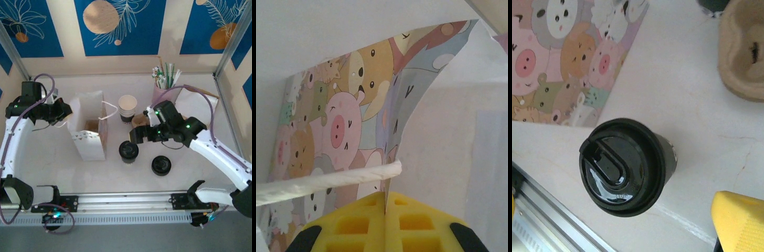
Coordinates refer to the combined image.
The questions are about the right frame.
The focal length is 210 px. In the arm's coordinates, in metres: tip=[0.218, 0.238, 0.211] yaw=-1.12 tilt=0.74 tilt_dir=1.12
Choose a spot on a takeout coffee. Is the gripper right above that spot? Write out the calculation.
Takeout coffee: at (624, 165)
Spot straight below the gripper: (664, 174)
Offset right in the image ≈ -0.031 m
Offset up in the image ≈ 0.008 m
Image right, in the arm's axes = (cos(yaw), sin(yaw)) = (cos(-1.12), sin(-1.12)) = (0.436, -0.900)
Image up, in the arm's axes = (-sin(yaw), cos(yaw)) = (0.900, 0.436)
Move = offset right × image right + offset up × image up = -0.031 × (0.436, -0.900) + 0.008 × (0.900, 0.436) = (-0.006, 0.031) m
New position = tip + move = (0.218, 0.238) + (-0.006, 0.031) = (0.212, 0.269) m
Distance to move = √((-0.006)² + 0.031²) = 0.032 m
Lined up (within 0.02 m)? 0.032 ≥ 0.02, so no
